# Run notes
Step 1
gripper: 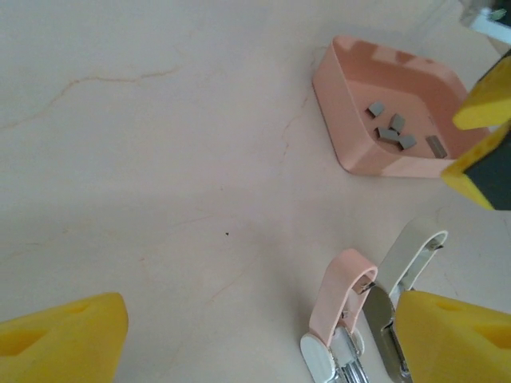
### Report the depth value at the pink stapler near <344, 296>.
0.15 meters

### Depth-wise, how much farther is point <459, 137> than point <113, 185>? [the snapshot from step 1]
0.15 meters

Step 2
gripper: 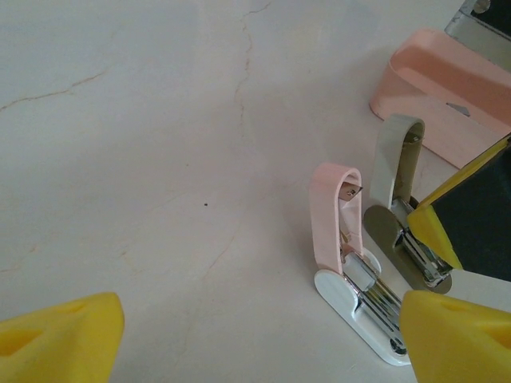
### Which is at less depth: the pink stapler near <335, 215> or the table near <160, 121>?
The pink stapler

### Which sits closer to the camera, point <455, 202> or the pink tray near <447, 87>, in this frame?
Point <455, 202>

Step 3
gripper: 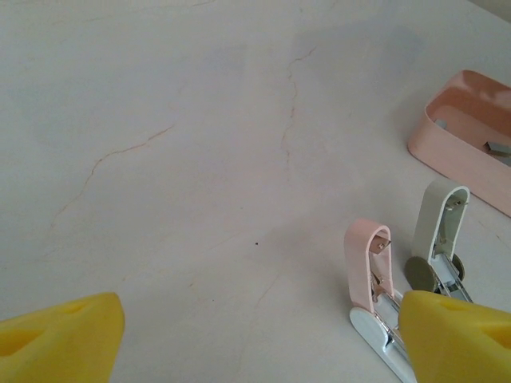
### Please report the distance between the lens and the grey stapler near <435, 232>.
0.20 meters

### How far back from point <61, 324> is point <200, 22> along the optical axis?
0.33 meters

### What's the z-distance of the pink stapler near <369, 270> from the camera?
0.17 meters

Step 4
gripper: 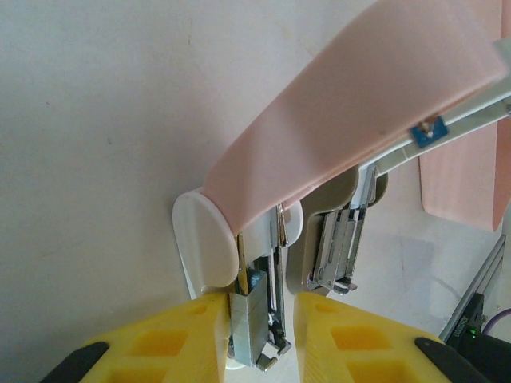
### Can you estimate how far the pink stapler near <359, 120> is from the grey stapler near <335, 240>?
0.08 meters

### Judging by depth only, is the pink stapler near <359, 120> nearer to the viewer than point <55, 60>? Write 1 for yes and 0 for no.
1

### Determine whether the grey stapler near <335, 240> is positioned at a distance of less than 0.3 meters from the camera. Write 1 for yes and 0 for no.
1

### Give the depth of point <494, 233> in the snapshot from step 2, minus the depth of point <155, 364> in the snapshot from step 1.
-0.02 meters

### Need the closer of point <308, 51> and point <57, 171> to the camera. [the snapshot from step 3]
Point <57, 171>

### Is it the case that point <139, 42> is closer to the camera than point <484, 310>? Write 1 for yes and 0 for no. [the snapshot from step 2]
0

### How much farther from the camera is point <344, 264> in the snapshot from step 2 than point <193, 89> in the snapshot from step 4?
0.07 meters

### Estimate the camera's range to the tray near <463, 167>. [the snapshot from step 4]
0.19 meters

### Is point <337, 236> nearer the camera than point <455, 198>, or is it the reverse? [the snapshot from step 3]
Point <455, 198>

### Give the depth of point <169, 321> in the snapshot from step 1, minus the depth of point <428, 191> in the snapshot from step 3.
-0.03 meters

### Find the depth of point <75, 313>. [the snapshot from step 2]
0.08 meters

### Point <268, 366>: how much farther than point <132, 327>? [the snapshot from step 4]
0.02 meters

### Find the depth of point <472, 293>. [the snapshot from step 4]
0.42 meters

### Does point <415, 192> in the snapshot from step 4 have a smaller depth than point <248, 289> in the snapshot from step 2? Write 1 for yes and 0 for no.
0

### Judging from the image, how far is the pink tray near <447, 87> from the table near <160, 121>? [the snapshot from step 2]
0.31 meters

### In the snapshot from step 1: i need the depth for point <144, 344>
0.16 meters

